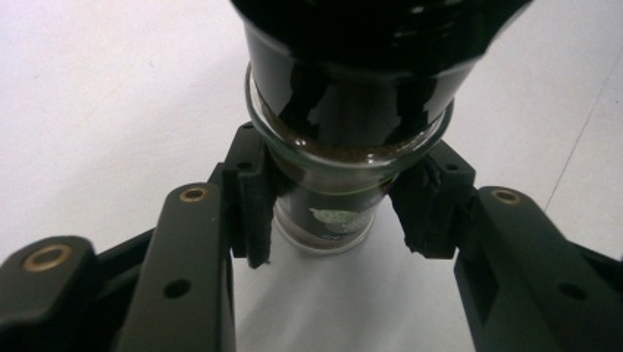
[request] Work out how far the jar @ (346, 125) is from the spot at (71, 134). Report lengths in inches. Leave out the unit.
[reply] 5.9
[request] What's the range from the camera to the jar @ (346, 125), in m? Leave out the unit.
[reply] 0.049
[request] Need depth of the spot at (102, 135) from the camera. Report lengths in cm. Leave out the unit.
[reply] 14.6
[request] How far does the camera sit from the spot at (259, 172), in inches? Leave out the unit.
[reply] 2.7
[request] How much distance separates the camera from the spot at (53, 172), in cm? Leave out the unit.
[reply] 13.7
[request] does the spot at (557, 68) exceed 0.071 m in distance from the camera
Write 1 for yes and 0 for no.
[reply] 1
